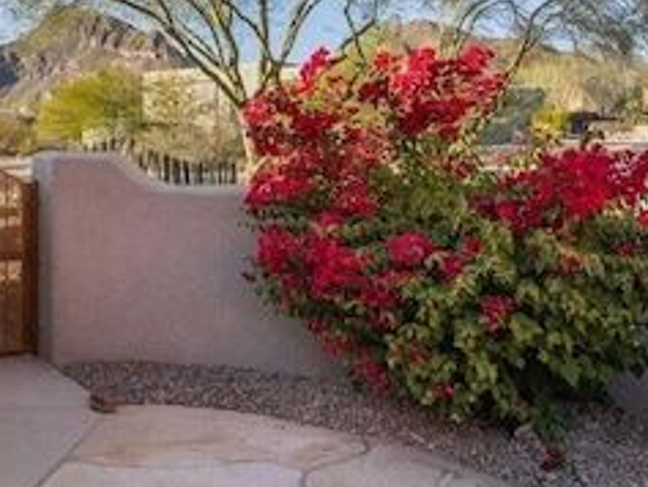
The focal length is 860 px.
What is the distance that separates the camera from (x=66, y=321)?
6371mm

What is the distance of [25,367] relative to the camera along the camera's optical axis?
6.32 metres

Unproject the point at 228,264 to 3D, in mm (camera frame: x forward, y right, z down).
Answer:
(6402, -734, 145)

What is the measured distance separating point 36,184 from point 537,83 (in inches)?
594

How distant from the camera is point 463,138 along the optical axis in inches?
231

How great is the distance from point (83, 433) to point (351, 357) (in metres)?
1.69

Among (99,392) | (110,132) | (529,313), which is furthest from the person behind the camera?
(110,132)

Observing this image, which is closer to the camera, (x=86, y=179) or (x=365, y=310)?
(x=365, y=310)

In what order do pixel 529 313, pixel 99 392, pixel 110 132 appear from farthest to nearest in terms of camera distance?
pixel 110 132, pixel 99 392, pixel 529 313

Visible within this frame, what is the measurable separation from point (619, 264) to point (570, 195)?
0.43 meters

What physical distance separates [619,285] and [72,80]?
25.1 meters

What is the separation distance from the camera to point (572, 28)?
50.3ft

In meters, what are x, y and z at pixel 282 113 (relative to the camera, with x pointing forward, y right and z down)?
(5.69, -0.29, -0.87)

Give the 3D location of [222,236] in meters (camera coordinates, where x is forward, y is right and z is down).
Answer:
(6.38, -0.77, -0.06)

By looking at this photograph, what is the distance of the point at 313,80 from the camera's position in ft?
19.2

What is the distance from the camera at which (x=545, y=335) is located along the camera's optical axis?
4.72 m

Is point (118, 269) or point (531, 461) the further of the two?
point (118, 269)

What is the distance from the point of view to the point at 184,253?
6413 mm

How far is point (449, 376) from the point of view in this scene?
191 inches

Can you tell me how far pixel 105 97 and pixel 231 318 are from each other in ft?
73.4

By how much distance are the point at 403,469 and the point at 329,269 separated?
1113mm

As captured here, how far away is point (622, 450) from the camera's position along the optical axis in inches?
203

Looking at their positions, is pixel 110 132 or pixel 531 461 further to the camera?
pixel 110 132
